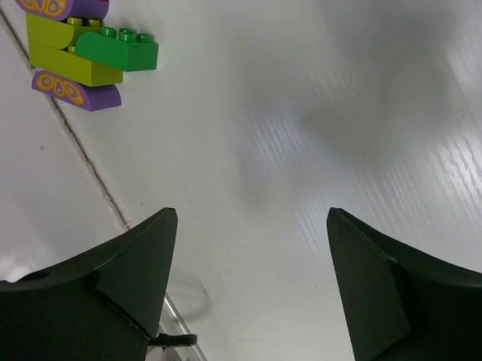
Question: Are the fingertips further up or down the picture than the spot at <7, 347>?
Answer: In the picture, the fingertips appear further up.

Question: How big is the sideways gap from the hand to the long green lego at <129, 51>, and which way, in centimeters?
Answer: About 8.0 cm to the left.

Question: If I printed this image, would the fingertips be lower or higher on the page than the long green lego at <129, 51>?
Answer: In the image, the fingertips appear lower than the long green lego at <129, 51>.

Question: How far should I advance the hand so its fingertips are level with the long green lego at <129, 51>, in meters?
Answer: The long green lego at <129, 51> is 0.118 m ahead.

